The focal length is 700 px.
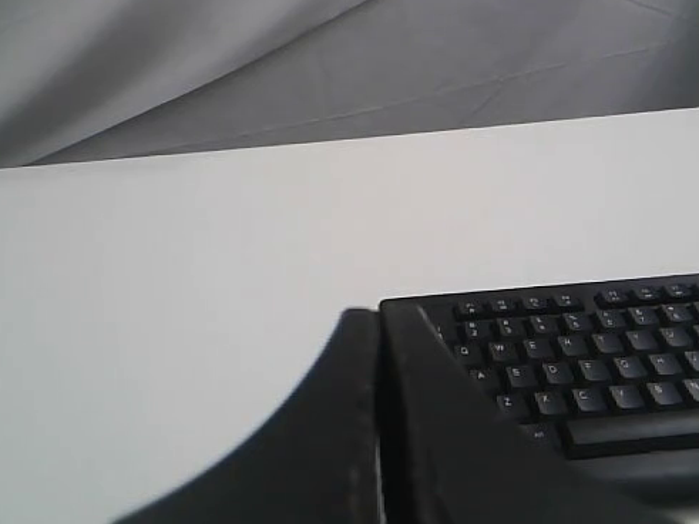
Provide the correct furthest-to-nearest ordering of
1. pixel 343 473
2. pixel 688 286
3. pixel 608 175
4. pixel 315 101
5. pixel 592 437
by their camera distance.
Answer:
pixel 315 101 → pixel 608 175 → pixel 688 286 → pixel 592 437 → pixel 343 473

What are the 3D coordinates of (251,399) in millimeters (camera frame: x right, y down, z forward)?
(-53, 74, 391)

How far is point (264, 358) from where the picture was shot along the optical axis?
41.7 cm

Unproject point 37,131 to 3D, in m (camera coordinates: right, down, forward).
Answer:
(-0.402, -0.169, 0.915)

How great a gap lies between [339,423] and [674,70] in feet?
3.664

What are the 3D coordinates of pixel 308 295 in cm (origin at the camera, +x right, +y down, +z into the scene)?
(-2.7, 2.2, 46.4)

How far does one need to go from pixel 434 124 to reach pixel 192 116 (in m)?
0.353

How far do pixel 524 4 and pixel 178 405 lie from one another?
790mm

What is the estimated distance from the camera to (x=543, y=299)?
0.395 m

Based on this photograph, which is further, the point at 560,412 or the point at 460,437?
the point at 560,412

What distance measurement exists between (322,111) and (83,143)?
32.4 cm

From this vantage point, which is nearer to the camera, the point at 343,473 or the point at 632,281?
the point at 343,473

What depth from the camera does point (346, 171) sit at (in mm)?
592

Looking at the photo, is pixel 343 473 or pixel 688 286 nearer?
pixel 343 473

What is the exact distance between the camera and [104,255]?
0.516 metres

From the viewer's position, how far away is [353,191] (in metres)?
0.564

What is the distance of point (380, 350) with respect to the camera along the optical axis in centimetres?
10.1

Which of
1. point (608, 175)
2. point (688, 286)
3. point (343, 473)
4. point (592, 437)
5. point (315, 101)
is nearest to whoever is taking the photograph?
point (343, 473)

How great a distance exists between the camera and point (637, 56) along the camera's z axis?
40.06 inches

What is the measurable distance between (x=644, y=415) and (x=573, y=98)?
0.813 metres

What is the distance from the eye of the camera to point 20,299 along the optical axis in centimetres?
48.0

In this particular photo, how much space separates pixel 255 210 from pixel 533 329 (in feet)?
0.845

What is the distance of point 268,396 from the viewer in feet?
1.289
